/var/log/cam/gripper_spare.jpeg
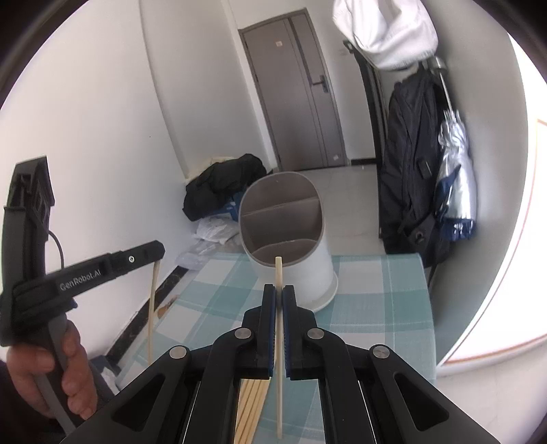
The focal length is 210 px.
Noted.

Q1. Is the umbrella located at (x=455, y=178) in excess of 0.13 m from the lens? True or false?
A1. true

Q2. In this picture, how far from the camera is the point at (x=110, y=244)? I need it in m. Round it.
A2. about 0.78 m

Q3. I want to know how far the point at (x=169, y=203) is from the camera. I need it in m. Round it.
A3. about 1.12 m

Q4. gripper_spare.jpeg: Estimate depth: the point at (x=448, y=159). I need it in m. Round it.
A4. about 0.24 m

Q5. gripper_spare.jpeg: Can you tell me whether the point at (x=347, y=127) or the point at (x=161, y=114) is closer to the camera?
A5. the point at (x=161, y=114)

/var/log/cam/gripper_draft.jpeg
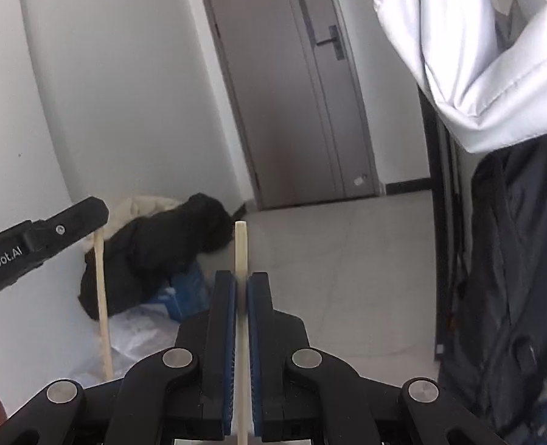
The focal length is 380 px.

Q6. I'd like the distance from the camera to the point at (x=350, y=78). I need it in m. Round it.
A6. about 2.12 m

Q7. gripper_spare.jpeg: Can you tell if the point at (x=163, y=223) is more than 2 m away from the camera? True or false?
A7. false

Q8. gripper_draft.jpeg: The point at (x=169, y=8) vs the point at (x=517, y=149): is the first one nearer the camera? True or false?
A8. false

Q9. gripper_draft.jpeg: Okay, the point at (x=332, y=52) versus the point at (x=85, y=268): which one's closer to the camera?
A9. the point at (x=85, y=268)

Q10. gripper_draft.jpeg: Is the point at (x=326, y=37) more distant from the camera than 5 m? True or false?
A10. false

